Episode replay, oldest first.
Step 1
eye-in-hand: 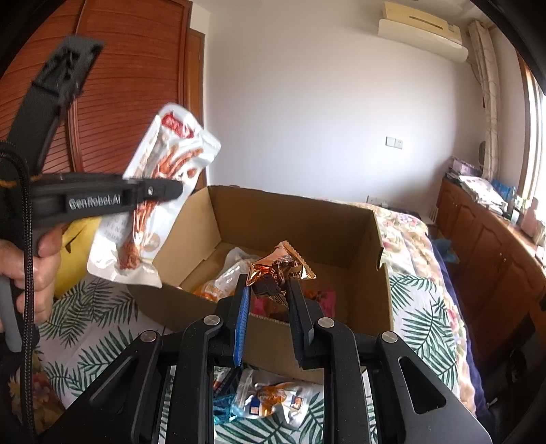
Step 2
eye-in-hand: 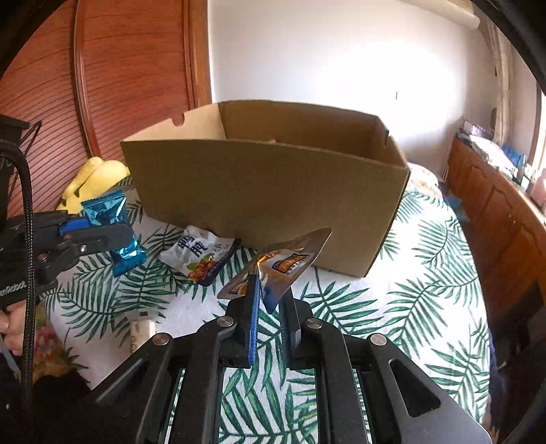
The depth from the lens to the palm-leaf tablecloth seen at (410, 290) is 17.6 centimetres.
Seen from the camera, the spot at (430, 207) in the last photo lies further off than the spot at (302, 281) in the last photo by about 8.9 centimetres.
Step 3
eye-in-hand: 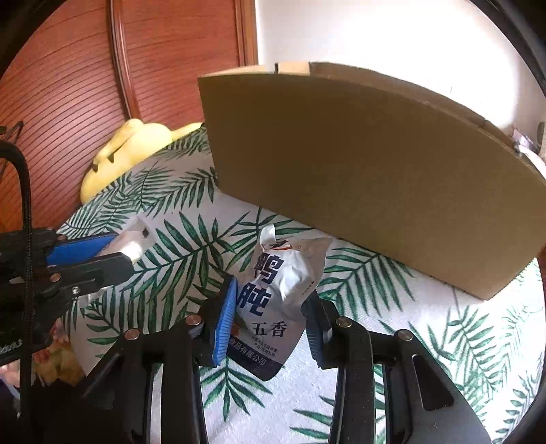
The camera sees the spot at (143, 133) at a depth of 52.2 centimetres.
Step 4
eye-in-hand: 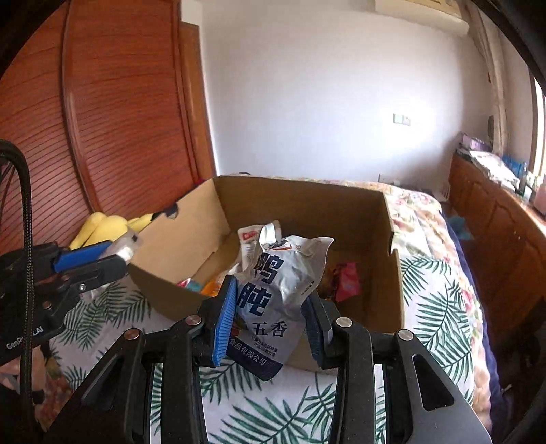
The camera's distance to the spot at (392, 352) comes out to 5.9 centimetres.
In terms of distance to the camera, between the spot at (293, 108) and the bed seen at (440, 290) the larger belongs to the spot at (293, 108).
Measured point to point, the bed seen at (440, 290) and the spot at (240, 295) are 33.8 centimetres apart.
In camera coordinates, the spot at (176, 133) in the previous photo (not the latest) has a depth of 58.5 centimetres.
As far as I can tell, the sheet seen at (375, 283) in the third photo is 13.7 centimetres from the camera.
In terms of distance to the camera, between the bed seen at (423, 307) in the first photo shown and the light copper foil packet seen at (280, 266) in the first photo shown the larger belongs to the bed.
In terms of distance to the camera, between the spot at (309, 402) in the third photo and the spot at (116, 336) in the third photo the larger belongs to the spot at (116, 336) in the third photo.
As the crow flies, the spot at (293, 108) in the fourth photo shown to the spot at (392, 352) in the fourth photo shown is 199.5 centimetres.
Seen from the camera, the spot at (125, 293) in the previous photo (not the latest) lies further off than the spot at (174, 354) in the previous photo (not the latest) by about 8.1 centimetres.
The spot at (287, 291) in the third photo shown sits 9.7 centimetres from the camera.
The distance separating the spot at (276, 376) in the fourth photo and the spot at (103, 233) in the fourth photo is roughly 70.5 centimetres.
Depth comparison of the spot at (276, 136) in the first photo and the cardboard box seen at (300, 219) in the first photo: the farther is the spot at (276, 136) in the first photo.
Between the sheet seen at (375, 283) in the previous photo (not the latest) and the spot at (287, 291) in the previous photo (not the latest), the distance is 8.2 centimetres.
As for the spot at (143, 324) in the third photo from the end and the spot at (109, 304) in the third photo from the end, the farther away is the spot at (109, 304) in the third photo from the end.
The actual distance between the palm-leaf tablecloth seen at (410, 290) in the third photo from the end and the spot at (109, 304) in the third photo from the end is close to 31.7 centimetres.
